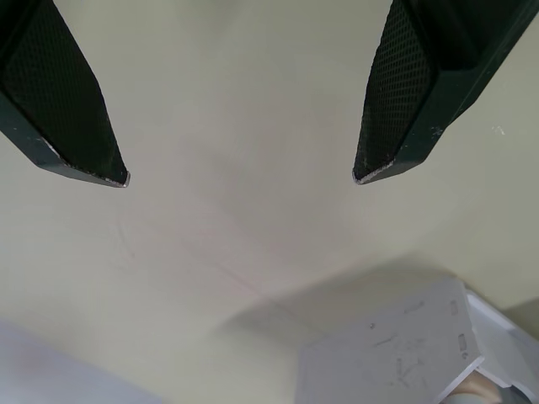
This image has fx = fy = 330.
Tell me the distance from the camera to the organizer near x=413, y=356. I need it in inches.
9.4 in.
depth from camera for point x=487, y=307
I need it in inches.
9.5 in.
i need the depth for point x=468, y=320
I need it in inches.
8.6 in.
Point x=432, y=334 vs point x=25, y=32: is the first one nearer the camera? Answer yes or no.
No.
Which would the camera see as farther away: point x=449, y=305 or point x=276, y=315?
Point x=276, y=315.
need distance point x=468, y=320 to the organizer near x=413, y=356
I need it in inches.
1.9 in.
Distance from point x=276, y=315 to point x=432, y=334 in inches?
5.9 in.
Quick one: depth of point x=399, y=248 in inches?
9.6 in.
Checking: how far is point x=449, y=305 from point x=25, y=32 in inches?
10.7 in.
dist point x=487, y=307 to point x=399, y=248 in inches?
3.1 in.
